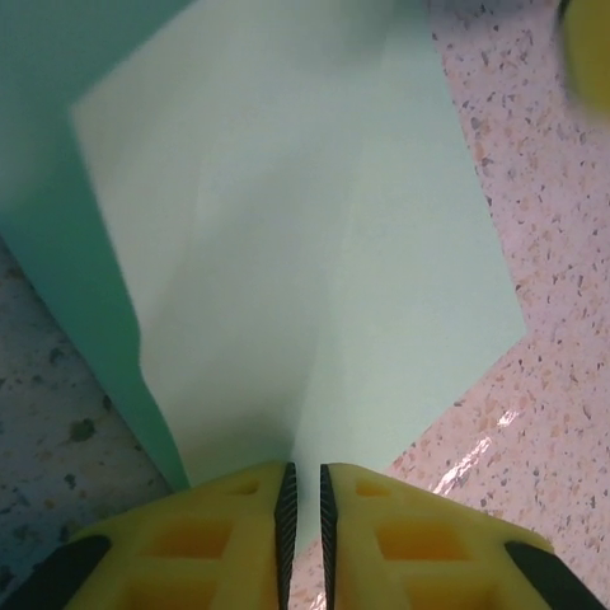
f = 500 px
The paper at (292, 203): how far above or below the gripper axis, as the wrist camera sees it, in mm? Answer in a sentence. Offset is 48 millimeters up.
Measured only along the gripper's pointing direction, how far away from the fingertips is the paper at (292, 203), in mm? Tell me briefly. Around 22 millimeters forward.
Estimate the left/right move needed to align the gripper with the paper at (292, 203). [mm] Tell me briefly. 3 millimeters left, approximately.
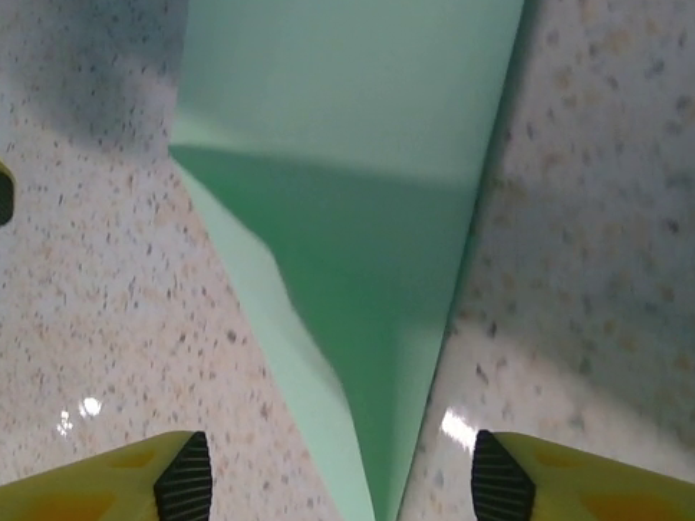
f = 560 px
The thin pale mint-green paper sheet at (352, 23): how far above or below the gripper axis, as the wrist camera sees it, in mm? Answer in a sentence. Offset is 61 millimeters up.
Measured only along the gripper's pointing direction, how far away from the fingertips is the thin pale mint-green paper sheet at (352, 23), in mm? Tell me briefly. Around 80 millimeters forward.
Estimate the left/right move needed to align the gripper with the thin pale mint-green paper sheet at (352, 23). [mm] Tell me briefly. 3 millimeters right, approximately.
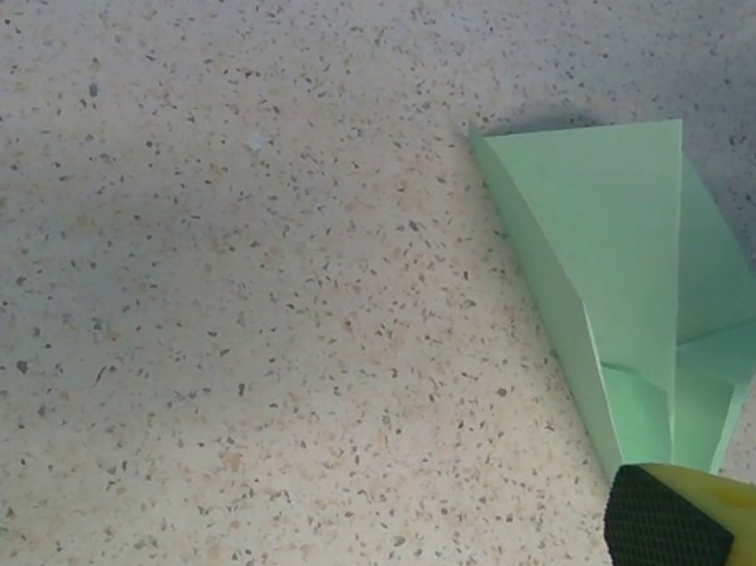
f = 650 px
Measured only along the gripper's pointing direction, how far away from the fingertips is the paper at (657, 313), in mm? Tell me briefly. Around 174 millimeters forward.
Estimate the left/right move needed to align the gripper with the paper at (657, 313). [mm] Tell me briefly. 156 millimeters right, approximately.
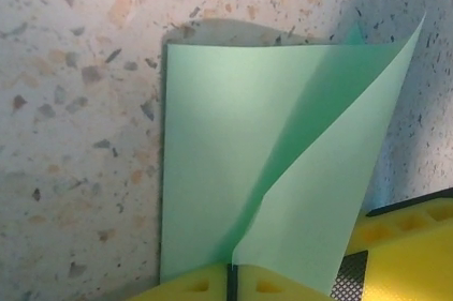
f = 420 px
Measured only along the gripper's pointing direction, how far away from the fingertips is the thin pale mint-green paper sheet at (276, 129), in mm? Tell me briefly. Around 22 millimeters forward.
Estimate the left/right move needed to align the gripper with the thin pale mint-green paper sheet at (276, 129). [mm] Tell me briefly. 10 millimeters right, approximately.
